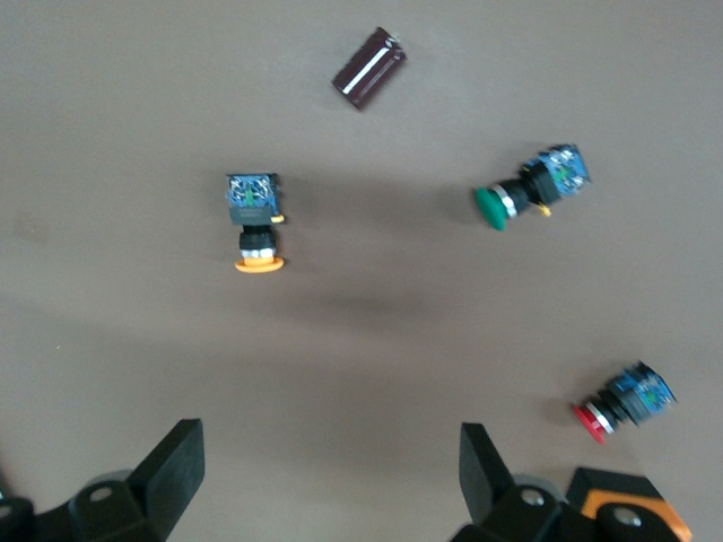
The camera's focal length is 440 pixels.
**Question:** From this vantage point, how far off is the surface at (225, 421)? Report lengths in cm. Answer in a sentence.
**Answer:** The surface at (225, 421) lies at roughly 43.3cm from the camera.

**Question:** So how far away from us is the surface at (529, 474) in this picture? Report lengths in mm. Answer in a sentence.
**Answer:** Looking through the camera, the surface at (529, 474) is about 443mm away.

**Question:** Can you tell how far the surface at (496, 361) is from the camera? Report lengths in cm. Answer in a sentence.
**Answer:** The distance from the camera to the surface at (496, 361) is 40.4cm.

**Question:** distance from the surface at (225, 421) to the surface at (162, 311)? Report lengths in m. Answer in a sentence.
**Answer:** The surface at (225, 421) and the surface at (162, 311) are 0.128m apart.

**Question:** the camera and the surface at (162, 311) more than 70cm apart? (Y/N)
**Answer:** N

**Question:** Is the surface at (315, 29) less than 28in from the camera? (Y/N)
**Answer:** Y

